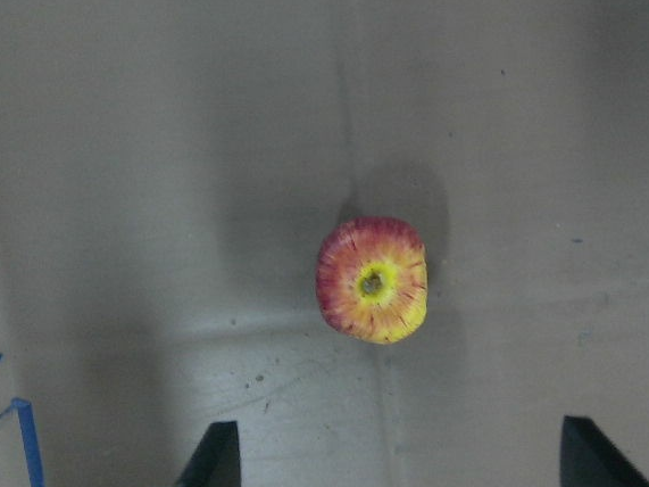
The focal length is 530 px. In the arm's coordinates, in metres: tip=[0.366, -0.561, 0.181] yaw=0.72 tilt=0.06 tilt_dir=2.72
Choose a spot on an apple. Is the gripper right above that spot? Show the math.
Apple: pixel (372, 258)
Going straight down, the gripper lands at: (388, 345)
Error right in the image ≈ -0.007 m
Error up in the image ≈ 0.046 m
Image right, in the arm's axes = (cos(yaw), sin(yaw)) = (cos(0.72), sin(0.72)) = (0.752, 0.659)
Image up, in the arm's axes = (-sin(yaw), cos(yaw)) = (-0.659, 0.752)
Move = error right × image right + error up × image up = -0.007 × (0.752, 0.659) + 0.046 × (-0.659, 0.752) = (-0.036, 0.030) m
New position = tip + move = (0.366, -0.561) + (-0.036, 0.030) = (0.330, -0.531) m
Length of the move = √((-0.036)² + 0.030²) = 0.047 m
Lined up (within 0.02 m)? 0.047 ≥ 0.02, so no
